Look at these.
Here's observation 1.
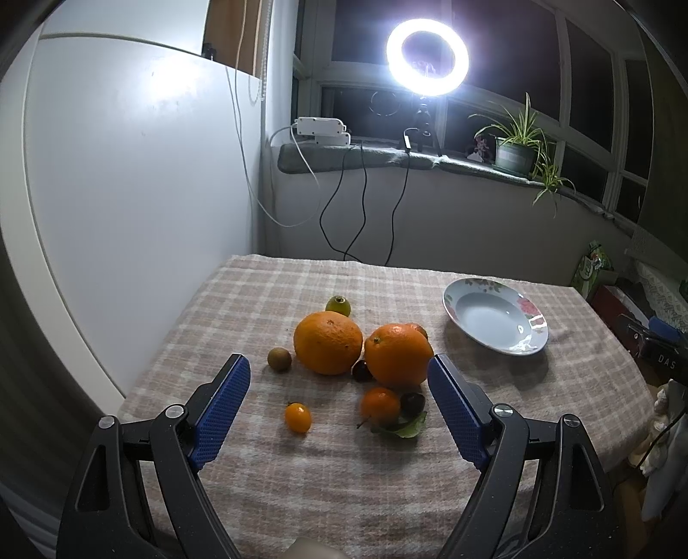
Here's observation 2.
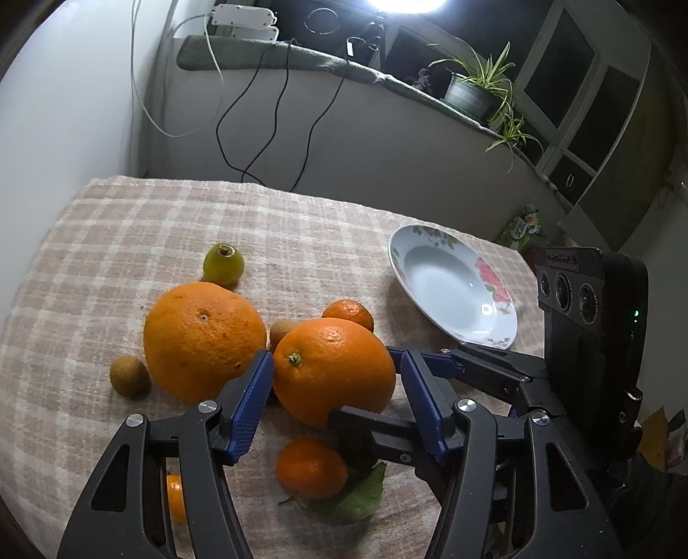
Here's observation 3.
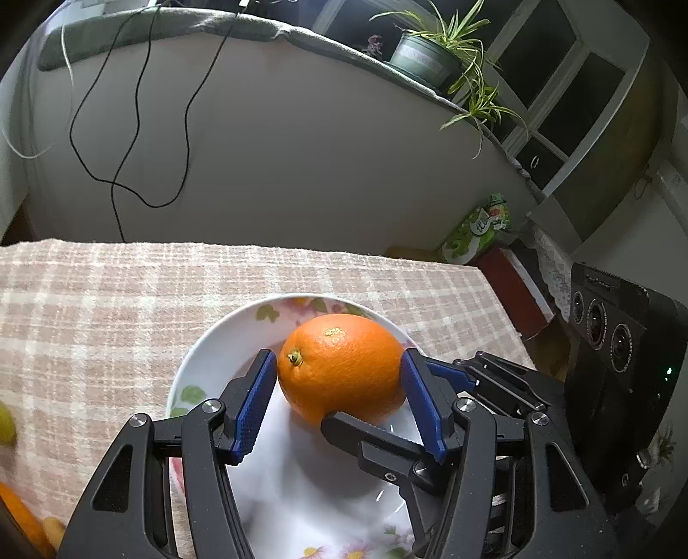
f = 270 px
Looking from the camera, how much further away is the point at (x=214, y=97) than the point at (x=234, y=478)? 19.2 cm
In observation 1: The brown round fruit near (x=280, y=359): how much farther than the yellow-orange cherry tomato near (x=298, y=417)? 6.2 cm
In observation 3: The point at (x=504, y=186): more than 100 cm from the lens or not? Nope
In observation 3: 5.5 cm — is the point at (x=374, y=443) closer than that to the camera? Nope
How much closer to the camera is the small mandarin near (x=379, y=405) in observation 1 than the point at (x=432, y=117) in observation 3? 23.2 cm
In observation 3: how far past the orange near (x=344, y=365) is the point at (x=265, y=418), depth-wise 2.9 cm
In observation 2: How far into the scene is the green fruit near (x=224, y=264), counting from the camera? 18.8 cm
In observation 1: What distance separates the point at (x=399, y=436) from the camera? 19.9 cm
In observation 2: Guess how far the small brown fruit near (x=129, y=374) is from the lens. 11.1 cm
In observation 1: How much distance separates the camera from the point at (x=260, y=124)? 58.5 cm
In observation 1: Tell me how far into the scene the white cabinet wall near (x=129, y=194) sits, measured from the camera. 22.6 cm
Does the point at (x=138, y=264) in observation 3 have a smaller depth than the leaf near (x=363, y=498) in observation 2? Nope
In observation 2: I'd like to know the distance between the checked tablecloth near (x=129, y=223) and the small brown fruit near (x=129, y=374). 16.9 cm
